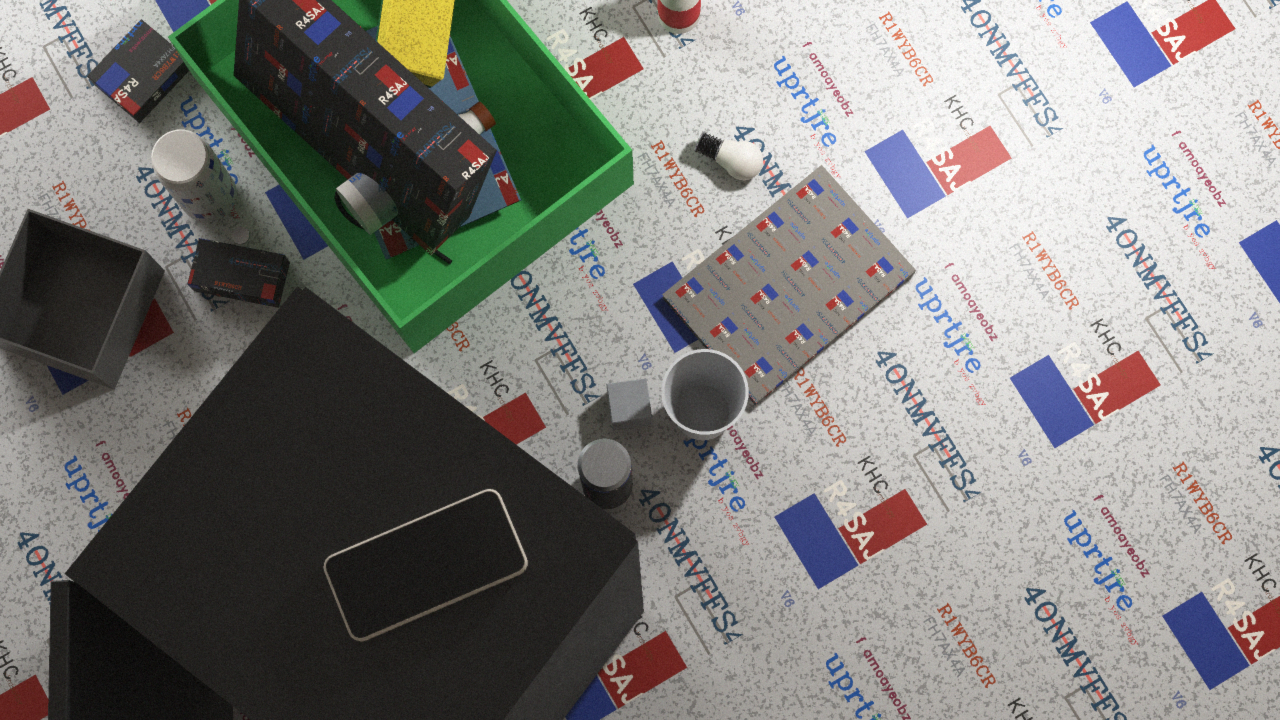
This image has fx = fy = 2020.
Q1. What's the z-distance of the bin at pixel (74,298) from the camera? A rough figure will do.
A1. roughly 2.2 meters

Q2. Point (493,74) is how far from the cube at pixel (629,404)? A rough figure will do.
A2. roughly 0.4 meters

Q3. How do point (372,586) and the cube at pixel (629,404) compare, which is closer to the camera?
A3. point (372,586)

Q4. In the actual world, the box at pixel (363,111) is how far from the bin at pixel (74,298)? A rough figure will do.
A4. roughly 0.4 meters

